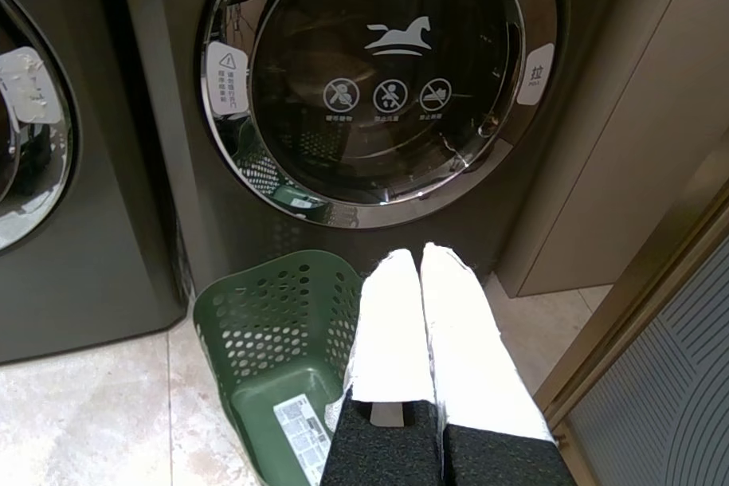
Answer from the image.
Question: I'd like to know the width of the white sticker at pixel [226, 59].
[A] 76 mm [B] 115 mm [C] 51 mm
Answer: C

